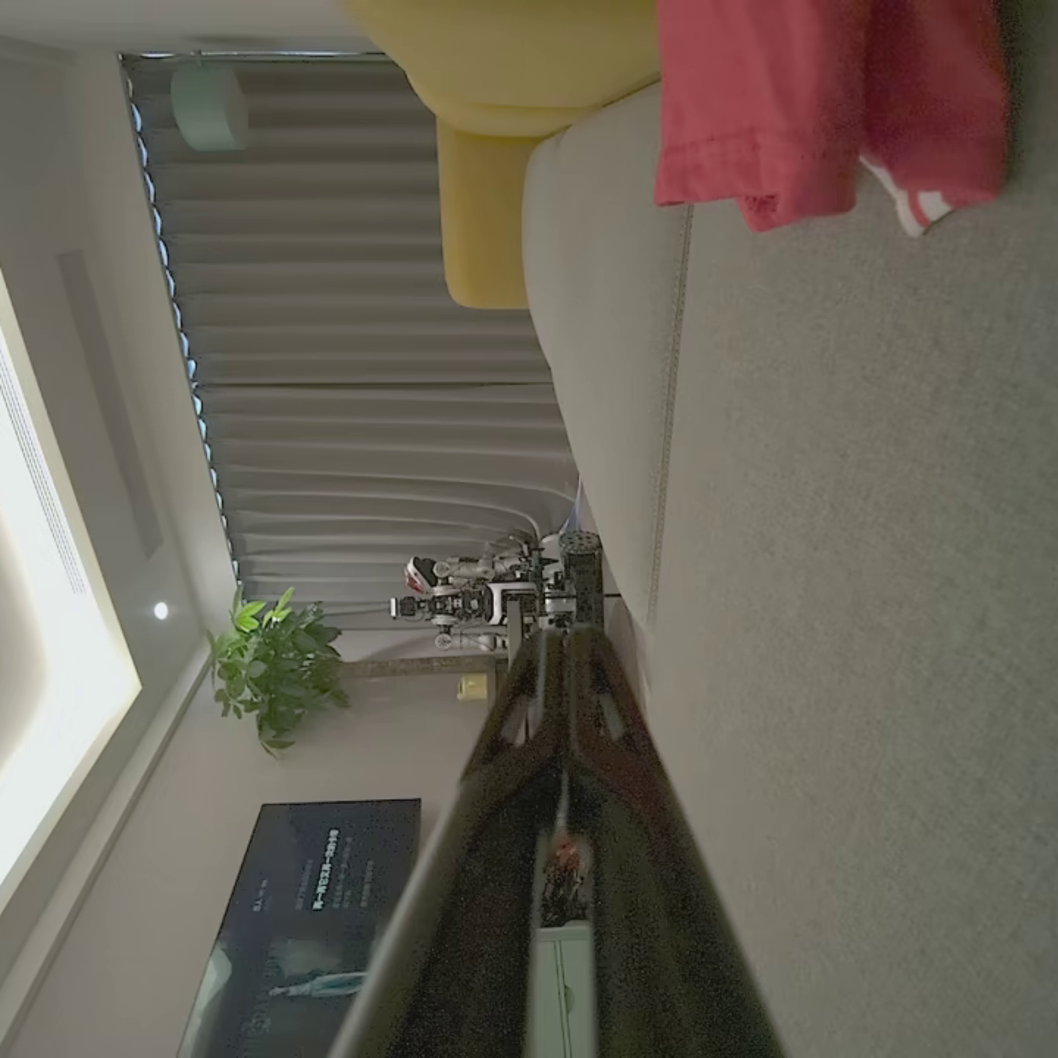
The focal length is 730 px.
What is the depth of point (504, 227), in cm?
266.6
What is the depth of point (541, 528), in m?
4.307
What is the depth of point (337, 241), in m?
3.498
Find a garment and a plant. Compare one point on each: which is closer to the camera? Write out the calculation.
Garment: pixel (828, 102), depth ~ 14.9 cm
Plant: pixel (284, 669), depth ~ 379.1 cm
Compare the depths: 14.9 < 379.1
Closer: garment
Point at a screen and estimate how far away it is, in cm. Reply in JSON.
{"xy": [304, 910], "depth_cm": 289.7}
